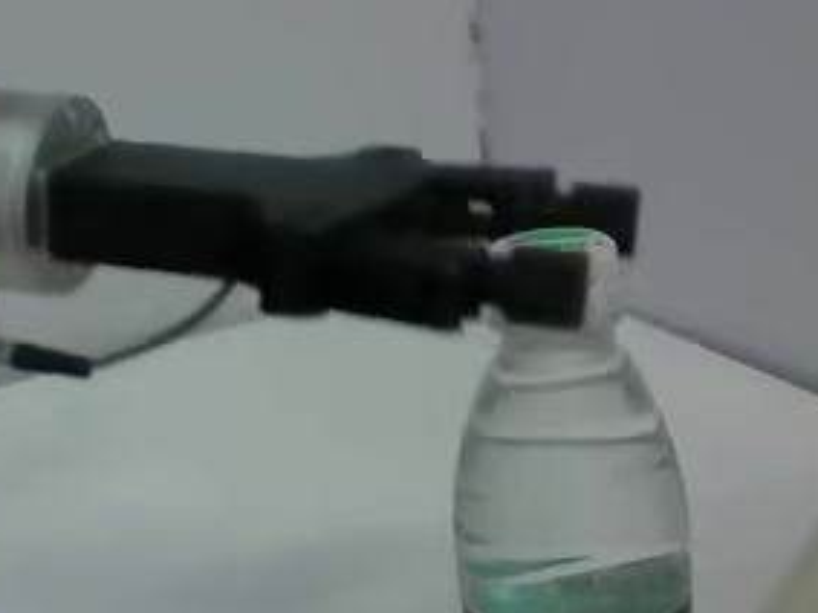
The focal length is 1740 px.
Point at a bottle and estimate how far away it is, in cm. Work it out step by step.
Position in the image: (573, 594)
Edge pixels: (458, 567), (689, 555)
Size in the image = sqrt((689 - 458)**2 + (567 - 555)**2) = 231 px
True size ~ 5.8 cm
Distance from the camera = focal length * true size / size in the image = 1740 * 5.8 / 231 = 43.7 cm
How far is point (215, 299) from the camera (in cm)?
96.3
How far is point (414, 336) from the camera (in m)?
0.908
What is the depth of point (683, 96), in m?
0.804
